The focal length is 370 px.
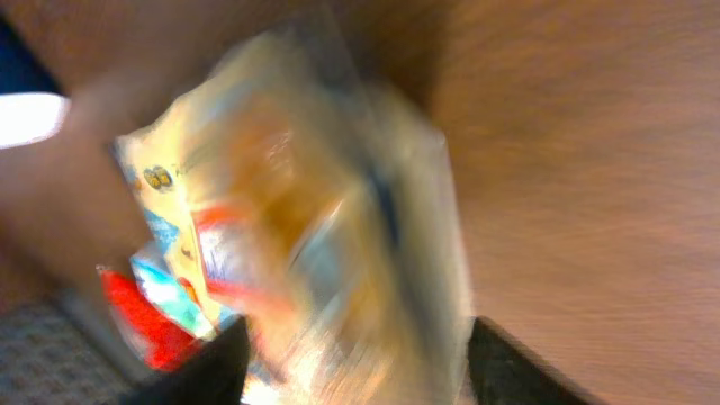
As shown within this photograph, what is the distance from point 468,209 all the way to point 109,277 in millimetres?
372

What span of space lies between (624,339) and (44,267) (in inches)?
31.52

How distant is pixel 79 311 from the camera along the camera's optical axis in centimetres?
57.4

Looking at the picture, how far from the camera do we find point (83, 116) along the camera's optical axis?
0.259 meters

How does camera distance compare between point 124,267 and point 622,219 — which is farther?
point 124,267

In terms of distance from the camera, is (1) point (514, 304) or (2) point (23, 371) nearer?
(1) point (514, 304)

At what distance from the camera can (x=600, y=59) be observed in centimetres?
9.5

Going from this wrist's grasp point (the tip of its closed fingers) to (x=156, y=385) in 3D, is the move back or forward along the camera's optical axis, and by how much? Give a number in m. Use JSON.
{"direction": "back", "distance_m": 0.036}

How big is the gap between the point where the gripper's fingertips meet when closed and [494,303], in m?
0.085

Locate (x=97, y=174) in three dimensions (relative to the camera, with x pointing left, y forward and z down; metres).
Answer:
(0.215, 0.300, -0.022)

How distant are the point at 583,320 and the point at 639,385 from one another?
35 millimetres

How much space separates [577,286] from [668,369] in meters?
0.044

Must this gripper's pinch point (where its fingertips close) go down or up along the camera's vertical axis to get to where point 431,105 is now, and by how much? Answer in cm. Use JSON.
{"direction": "up", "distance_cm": 6.8}

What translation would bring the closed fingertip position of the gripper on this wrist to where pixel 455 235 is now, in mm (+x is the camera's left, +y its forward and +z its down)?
(-39, 49, -21)

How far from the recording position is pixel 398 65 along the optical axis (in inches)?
4.85

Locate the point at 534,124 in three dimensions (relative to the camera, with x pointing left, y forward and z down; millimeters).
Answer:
(-54, 111, -23)

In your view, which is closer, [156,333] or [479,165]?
[479,165]

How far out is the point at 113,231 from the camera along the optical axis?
35.2 centimetres

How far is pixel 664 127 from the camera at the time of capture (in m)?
0.095

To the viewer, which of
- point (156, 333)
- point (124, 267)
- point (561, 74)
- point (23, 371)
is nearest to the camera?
point (561, 74)

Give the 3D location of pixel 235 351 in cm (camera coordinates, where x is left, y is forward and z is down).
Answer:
(2.6, 7.8, 3.2)

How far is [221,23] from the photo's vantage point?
0.152 meters

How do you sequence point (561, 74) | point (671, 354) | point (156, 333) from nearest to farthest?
point (561, 74), point (671, 354), point (156, 333)

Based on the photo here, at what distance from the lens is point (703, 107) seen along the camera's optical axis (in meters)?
0.090

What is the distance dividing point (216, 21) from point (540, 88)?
13.0 centimetres

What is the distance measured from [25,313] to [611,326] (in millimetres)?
711

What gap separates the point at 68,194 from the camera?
14.27 inches
